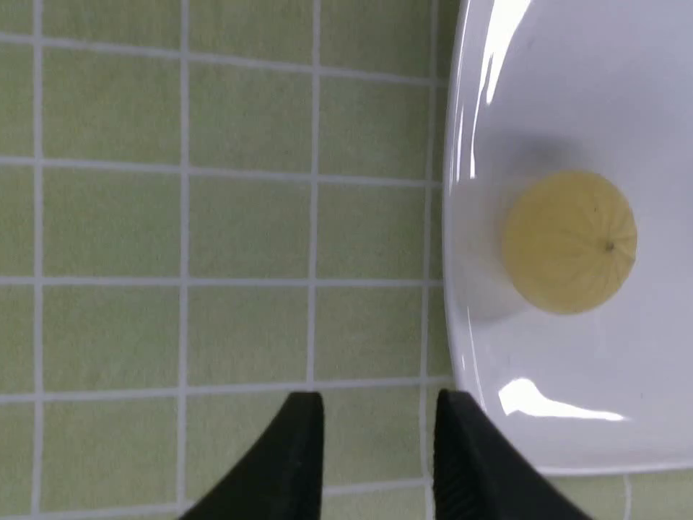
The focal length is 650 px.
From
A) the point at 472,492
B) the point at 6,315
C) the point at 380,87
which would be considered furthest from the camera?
the point at 380,87

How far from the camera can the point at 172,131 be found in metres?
0.236

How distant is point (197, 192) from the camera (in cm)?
23.9

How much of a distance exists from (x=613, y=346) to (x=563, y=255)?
7.5 cm

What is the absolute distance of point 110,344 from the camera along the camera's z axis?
0.766 feet

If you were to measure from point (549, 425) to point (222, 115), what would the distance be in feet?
0.605

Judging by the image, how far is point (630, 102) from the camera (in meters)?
0.282

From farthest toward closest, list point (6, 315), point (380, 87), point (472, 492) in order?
point (380, 87) > point (6, 315) > point (472, 492)

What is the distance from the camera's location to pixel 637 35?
0.281 meters

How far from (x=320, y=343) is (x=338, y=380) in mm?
17

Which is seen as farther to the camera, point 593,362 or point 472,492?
point 593,362

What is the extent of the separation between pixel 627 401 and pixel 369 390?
0.391 ft

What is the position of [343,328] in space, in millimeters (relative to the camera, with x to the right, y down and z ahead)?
(-1, 27, 256)

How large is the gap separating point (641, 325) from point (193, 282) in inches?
7.62

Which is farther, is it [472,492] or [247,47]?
[247,47]

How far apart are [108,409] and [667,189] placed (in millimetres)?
248

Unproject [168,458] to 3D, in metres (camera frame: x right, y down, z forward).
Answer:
(-0.065, 0.073, 0.240)

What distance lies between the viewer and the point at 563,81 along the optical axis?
27.3 cm

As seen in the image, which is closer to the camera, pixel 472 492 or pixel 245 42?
pixel 472 492

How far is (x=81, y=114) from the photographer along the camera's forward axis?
228mm

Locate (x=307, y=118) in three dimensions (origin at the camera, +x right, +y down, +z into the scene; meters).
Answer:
(-0.015, -0.054, 0.249)

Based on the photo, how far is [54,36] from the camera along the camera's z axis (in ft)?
0.738

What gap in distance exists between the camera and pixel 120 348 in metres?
0.234
